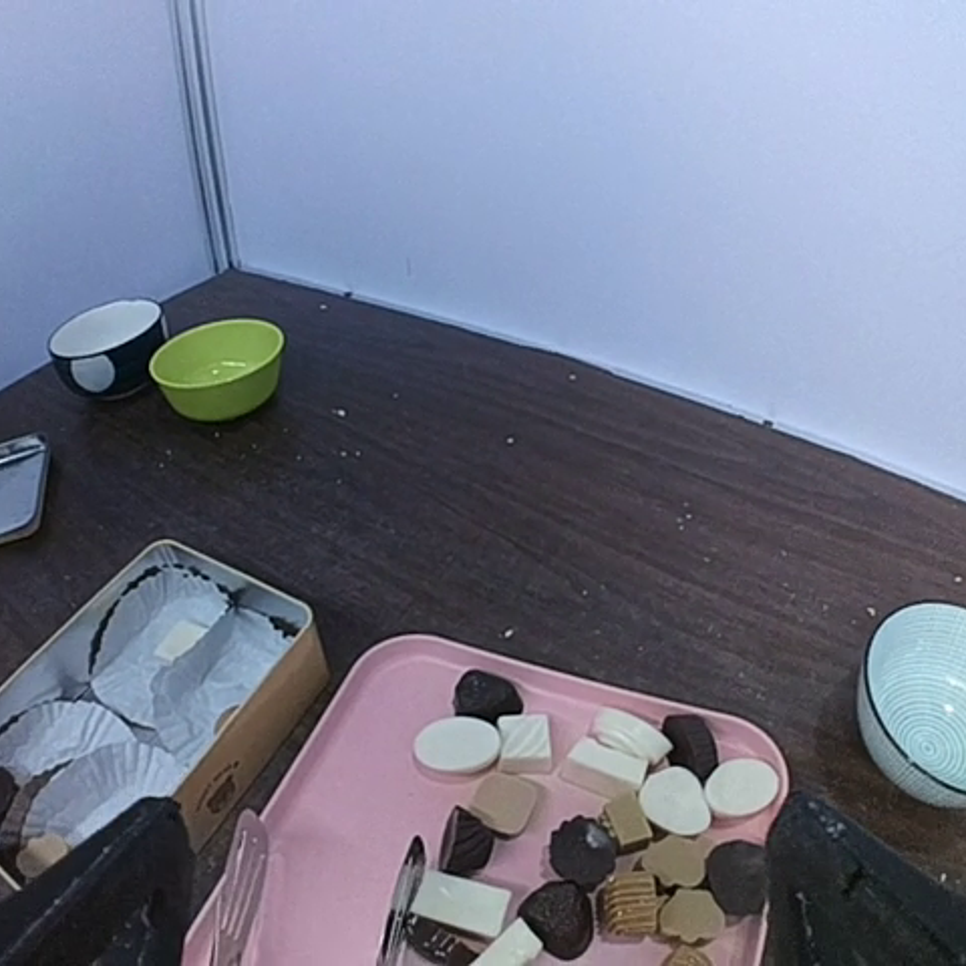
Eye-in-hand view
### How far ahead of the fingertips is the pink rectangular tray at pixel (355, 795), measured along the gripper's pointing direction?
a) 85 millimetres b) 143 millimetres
b

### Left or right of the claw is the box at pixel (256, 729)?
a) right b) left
b

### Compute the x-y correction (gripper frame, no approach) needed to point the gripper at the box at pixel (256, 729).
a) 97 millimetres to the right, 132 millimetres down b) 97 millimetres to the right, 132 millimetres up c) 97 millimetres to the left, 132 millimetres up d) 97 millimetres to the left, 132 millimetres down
d

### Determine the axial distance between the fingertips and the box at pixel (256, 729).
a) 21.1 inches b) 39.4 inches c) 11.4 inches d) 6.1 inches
d

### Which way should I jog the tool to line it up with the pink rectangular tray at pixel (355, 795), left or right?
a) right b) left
b

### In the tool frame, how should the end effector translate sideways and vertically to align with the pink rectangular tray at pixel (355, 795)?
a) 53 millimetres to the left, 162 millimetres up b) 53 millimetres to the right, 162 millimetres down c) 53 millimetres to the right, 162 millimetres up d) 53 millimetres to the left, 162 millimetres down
d

